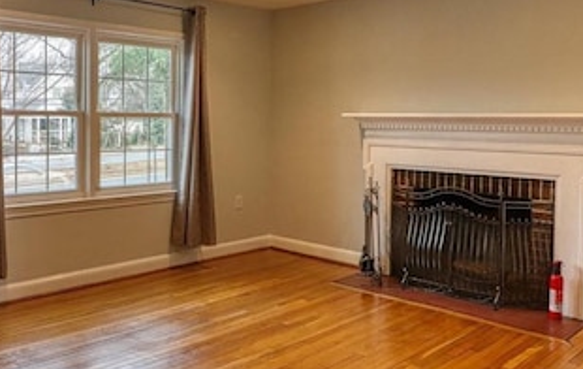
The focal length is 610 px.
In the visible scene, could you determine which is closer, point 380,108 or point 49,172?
point 49,172

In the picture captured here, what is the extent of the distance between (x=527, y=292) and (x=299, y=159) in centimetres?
218

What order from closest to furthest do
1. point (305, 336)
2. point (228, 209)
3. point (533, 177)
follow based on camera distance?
1. point (305, 336)
2. point (533, 177)
3. point (228, 209)

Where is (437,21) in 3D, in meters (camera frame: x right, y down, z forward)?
(1.10, -1.26, 4.85)

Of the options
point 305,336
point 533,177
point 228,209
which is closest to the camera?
point 305,336

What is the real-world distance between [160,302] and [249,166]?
192cm

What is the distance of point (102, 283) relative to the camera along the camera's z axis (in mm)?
4666

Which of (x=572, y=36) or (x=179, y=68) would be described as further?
(x=179, y=68)

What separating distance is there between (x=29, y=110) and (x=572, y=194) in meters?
3.68

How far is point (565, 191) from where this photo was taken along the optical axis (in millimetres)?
4330

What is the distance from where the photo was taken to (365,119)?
5.18 m

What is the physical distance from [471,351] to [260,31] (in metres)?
3.41

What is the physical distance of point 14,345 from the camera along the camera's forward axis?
3.37 metres

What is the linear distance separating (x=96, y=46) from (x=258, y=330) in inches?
94.0

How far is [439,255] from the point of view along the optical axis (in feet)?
16.2

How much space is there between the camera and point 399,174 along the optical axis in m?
5.13

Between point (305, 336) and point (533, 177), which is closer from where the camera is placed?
point (305, 336)

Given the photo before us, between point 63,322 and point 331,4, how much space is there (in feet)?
11.3

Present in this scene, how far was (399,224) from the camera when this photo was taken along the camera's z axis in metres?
5.15

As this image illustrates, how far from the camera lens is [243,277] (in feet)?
16.5

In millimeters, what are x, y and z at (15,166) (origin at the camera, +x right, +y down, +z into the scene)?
(-1929, -118, 4081)

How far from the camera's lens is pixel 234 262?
18.1ft

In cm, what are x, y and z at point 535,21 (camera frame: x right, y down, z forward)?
(164, -113, 442)
